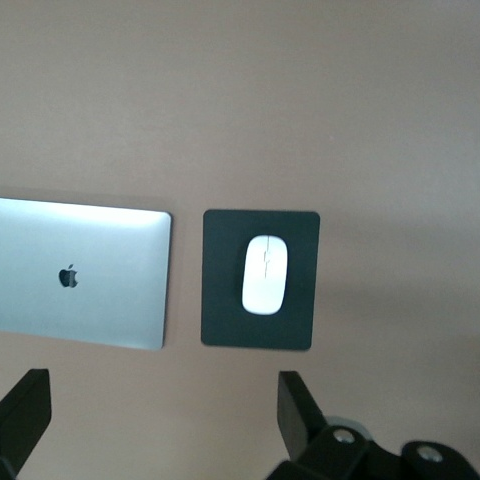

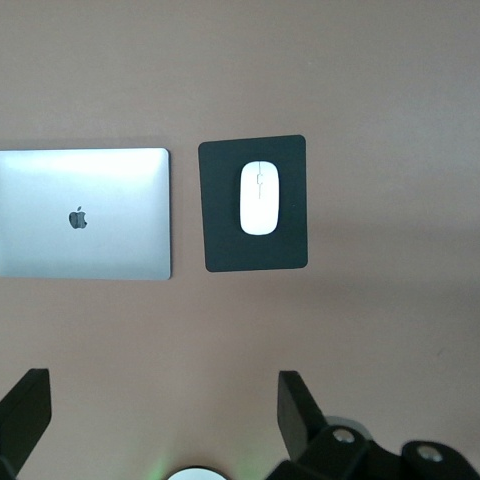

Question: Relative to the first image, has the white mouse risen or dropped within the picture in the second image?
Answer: risen

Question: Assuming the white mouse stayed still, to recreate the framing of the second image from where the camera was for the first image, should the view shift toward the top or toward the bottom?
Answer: toward the bottom

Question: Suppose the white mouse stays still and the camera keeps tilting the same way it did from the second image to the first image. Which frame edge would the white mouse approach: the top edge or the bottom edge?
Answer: the bottom edge

